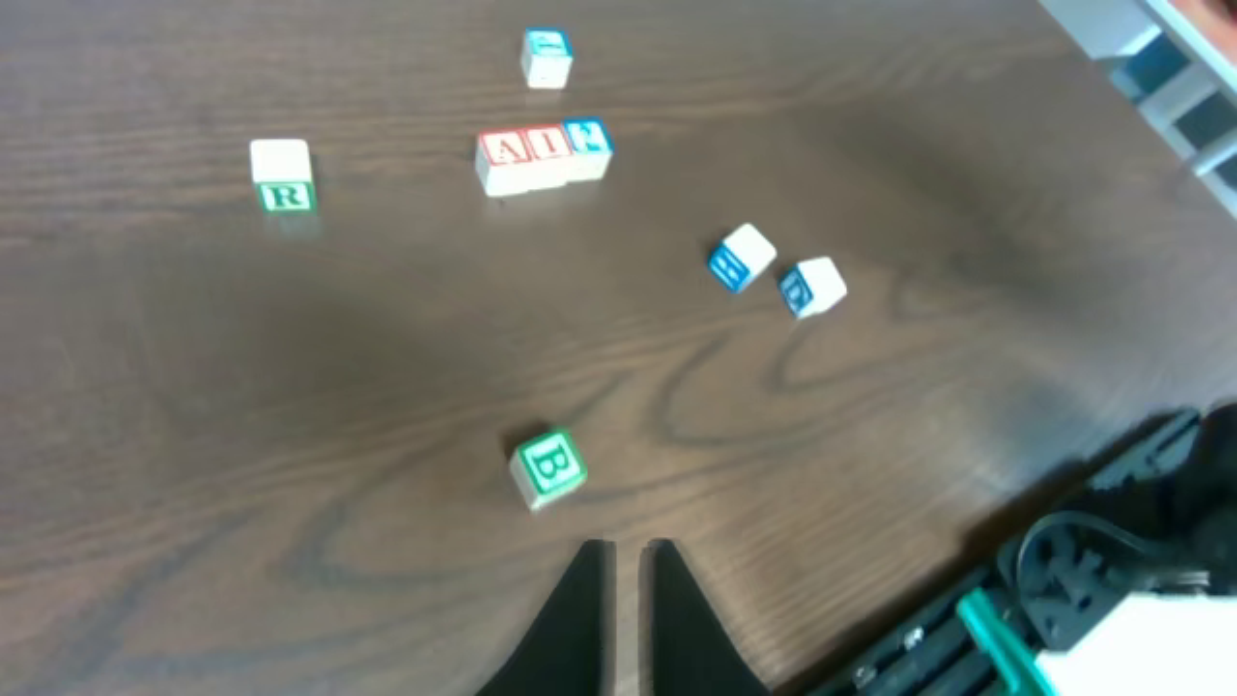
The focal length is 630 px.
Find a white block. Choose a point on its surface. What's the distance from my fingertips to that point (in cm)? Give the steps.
Where the fingertips would meet: pixel (616, 570), depth: about 9.5 cm
White block: pixel (547, 47), depth: about 47.0 cm
Ahead = object depth - fingertip depth = 47.0 - 9.5 = 37.5 cm
Right of the fingertips: about -5.6 cm
Down from the fingertips: about -26.0 cm
Total distance = sqrt(ahead^2 + right^2 + down^2) = sqrt(37.5^2 + (-5.6)^2 + (-26.0)^2) = 46.0 cm
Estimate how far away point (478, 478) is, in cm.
34.9
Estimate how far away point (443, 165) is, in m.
0.432
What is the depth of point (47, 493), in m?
0.288
